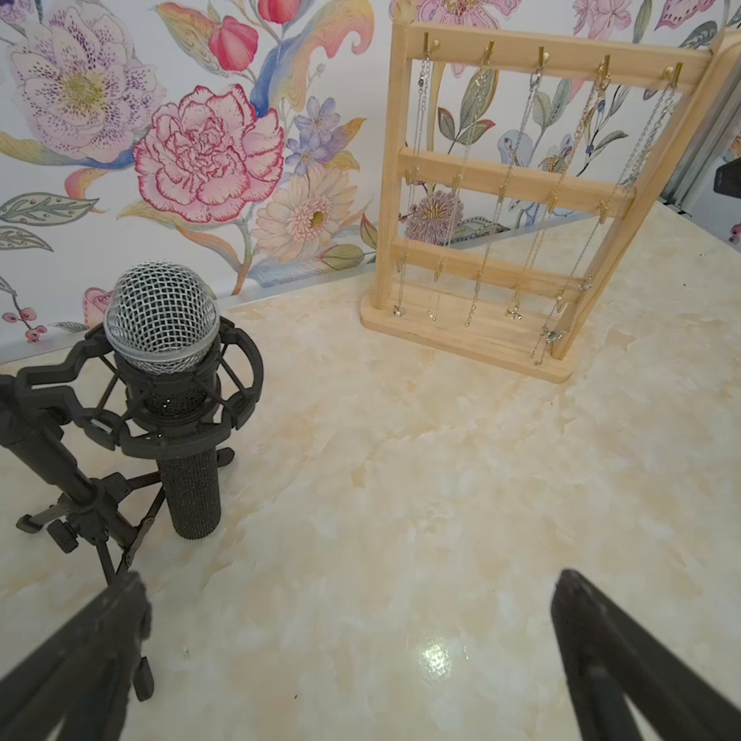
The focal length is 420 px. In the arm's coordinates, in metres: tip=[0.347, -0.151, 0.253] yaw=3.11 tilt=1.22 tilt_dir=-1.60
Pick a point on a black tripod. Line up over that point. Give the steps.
Black tripod: at (89, 509)
Spot straight below the gripper: (350, 712)
Offset right in the picture ~ -0.167 m
Offset up in the picture ~ 0.088 m
Picture right, in the arm's axes = (cos(yaw), sin(yaw)) = (cos(3.11), sin(3.11)) = (-1.000, 0.032)
Picture up, in the arm's axes = (-sin(yaw), cos(yaw)) = (-0.032, -1.000)
Move = offset right * picture right + offset up * picture up = -0.167 * (-1.000, 0.032) + 0.088 * (-0.032, -1.000) = (0.164, -0.093) m
Target = tip + move = (0.347, -0.151) + (0.164, -0.093) = (0.511, -0.244) m
Length of the move = sqrt(0.164**2 + (-0.093)**2) = 0.189 m
Lined up before the move (within 0.02 m)? 0.189 >= 0.02, so no
